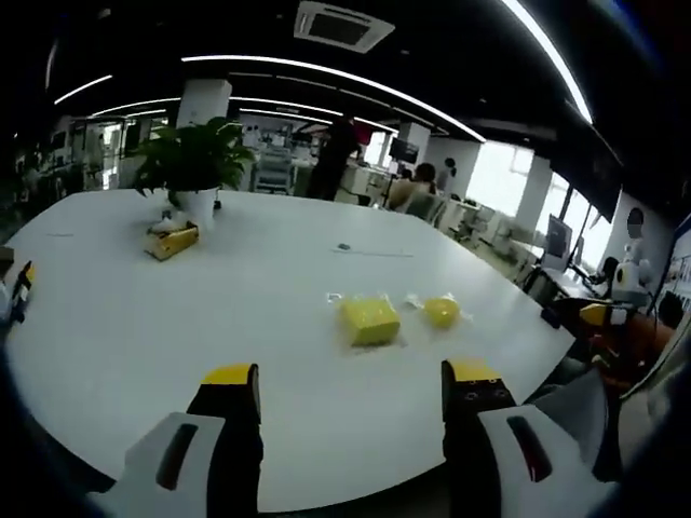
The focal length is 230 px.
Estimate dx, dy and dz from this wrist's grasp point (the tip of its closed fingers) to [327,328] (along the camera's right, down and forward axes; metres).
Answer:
(-0.035, 0.067, 0.249)

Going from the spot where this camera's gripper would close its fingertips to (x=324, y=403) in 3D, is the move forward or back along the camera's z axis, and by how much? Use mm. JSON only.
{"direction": "forward", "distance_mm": 121}

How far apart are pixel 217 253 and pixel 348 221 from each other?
0.58m

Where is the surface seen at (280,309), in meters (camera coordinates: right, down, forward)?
(-0.123, 0.088, 0.384)

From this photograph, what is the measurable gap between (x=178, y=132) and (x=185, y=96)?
5.25m

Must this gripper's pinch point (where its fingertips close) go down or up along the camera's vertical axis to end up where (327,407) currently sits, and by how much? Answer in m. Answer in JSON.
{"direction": "down", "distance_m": 0.133}

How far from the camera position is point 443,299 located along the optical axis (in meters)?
0.47

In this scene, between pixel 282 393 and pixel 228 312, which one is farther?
pixel 228 312

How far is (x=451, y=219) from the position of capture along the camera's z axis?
451.1 cm

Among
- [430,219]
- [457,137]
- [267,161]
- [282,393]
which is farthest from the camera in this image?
[457,137]

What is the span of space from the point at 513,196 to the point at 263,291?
5.59 meters

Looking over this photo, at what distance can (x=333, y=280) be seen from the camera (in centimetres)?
51.7

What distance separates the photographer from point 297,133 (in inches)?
213.74

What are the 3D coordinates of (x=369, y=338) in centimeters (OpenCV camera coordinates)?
(3.2, 12.8, 35.3)

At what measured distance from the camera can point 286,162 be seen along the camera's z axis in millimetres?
2985

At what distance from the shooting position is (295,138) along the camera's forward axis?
17.897 ft

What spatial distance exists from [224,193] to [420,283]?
95.0 centimetres

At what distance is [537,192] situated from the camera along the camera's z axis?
11.689 feet

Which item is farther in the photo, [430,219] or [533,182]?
[533,182]

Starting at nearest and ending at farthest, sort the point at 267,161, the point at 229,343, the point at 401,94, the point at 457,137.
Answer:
the point at 229,343 → the point at 267,161 → the point at 401,94 → the point at 457,137

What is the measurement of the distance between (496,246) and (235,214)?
5077 millimetres

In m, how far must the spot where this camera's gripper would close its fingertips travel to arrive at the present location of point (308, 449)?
0.17

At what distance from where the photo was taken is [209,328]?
295mm

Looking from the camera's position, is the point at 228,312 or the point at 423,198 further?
the point at 423,198

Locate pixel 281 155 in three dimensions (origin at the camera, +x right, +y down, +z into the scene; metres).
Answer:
(-0.982, -1.480, 2.947)

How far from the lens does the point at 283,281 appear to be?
46.3 cm

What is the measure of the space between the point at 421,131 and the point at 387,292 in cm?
728.8
